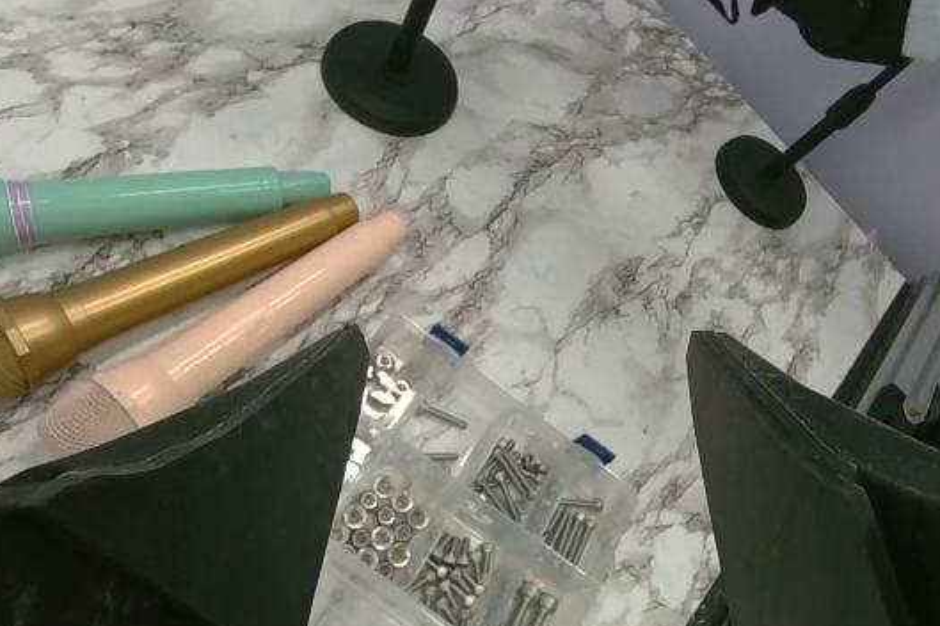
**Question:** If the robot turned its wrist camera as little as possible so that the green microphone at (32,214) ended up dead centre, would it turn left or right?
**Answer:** left

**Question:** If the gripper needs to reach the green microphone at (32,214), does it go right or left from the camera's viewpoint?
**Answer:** left

